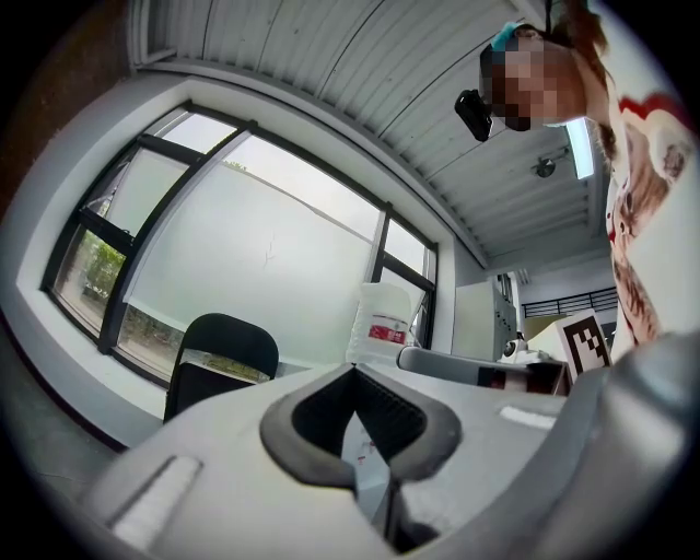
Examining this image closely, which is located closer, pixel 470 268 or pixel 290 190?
pixel 290 190

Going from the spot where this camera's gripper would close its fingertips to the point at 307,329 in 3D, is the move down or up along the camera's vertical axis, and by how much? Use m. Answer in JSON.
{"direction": "down", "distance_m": 0.287}

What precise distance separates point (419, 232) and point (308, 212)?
1392 mm

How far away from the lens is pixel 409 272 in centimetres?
167.1

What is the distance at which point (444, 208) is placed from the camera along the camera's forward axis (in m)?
1.69

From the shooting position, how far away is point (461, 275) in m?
1.78

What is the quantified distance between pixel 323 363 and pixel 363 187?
1.68 meters

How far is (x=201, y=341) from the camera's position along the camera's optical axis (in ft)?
1.76

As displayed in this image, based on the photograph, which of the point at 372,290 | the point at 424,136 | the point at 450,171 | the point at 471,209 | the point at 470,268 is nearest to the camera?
the point at 372,290

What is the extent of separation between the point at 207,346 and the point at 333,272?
0.94m

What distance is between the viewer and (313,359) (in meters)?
1.08

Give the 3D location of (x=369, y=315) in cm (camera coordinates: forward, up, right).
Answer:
(68.0, -14.5, 8.0)

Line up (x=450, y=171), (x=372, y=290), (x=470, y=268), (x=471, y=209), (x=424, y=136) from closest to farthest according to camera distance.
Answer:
(x=372, y=290)
(x=424, y=136)
(x=450, y=171)
(x=471, y=209)
(x=470, y=268)

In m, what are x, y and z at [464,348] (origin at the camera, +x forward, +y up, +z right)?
(1.281, -0.618, 1.041)

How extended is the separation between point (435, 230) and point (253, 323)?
6.872ft

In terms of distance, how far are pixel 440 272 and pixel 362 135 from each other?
5.508ft

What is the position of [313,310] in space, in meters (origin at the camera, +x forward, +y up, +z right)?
(1.156, -0.209, -0.261)

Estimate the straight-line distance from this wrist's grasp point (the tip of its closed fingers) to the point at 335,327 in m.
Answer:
1.15

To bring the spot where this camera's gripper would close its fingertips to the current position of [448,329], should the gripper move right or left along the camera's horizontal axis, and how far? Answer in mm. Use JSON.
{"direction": "right", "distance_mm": 979}

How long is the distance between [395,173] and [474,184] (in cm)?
92.0

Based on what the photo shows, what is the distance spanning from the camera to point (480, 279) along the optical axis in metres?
2.22

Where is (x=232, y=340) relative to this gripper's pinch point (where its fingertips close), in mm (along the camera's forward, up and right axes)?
(498, -206, -515)

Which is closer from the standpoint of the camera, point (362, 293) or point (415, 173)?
point (362, 293)

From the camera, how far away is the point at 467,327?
1.33m

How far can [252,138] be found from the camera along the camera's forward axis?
44.59 inches

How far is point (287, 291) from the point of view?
3.567 feet
